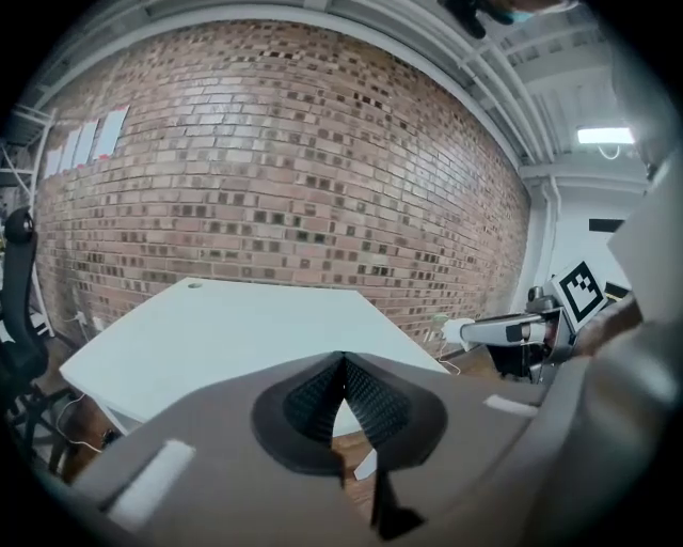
Q1. Can you tell me which is farther away, pixel x=479, y=192 or pixel x=479, y=288?
A1. pixel x=479, y=288

Q2. How far back from the lens is pixel x=281, y=214? [mm]
A2. ~633 millimetres

Q3. What's the distance from my viewpoint to pixel x=356, y=143? [mm]
A3. ~653 millimetres

